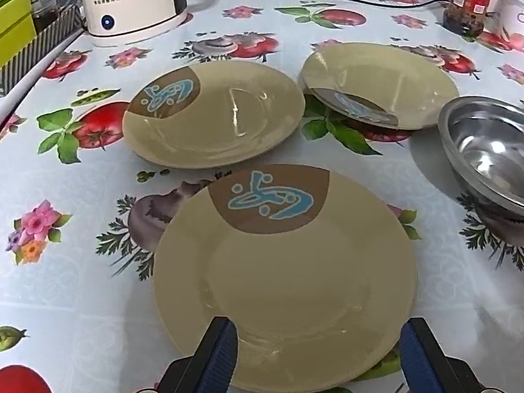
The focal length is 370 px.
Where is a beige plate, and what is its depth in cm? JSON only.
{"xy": [295, 252], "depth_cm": 22.2}
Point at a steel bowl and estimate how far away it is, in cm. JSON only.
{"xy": [514, 165], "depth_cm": 29.1}
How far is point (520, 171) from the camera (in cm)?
28.8
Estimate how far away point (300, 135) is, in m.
0.290
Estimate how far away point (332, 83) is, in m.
0.320
